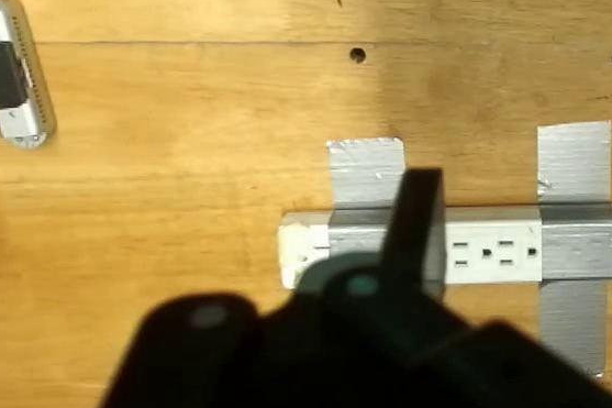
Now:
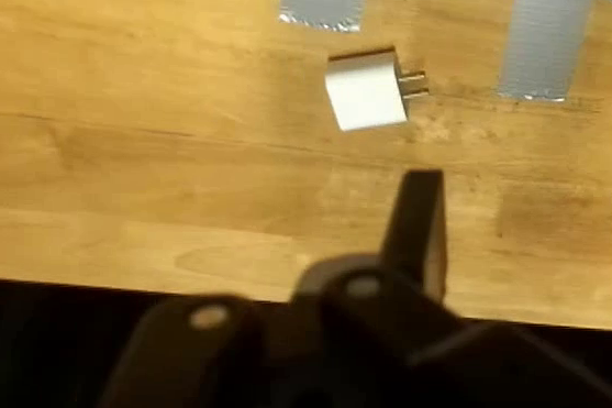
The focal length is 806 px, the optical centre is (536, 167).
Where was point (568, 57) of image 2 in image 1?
[597, 336]
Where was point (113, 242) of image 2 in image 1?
out of view
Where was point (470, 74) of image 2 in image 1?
hidden
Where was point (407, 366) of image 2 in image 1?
on the gripper
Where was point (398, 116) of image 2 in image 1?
out of view
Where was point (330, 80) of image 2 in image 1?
hidden
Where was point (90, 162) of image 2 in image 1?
out of view
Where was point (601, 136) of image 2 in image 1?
out of view
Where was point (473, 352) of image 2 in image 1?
on the gripper
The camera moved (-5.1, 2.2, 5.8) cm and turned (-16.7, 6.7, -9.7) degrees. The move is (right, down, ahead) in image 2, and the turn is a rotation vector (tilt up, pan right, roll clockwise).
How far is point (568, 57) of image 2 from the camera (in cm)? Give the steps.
Match in image 1: (597, 336)
Lens distortion: small
With the camera's turn undone = (597, 336) rotated by (16.7, -6.7, 9.7) degrees = (493, 99)
Shift in x = 493 − 568 = -75 px
Pixels from centre = 493 − 536 = -43 px
Depth = (focal length × move right − pixels from centre × move ahead) ÷ shift = (806 × (-5.1) − (-43) × 5.8) ÷ (-75) = (-4110.6 − (-249.4)) ÷ (-75) = -3861.2 ÷ (-75) = 51.5 cm
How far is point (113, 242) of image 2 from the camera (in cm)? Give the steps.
Match in image 1: out of view, so can't triangulate
Depth ≈ 57.8 cm
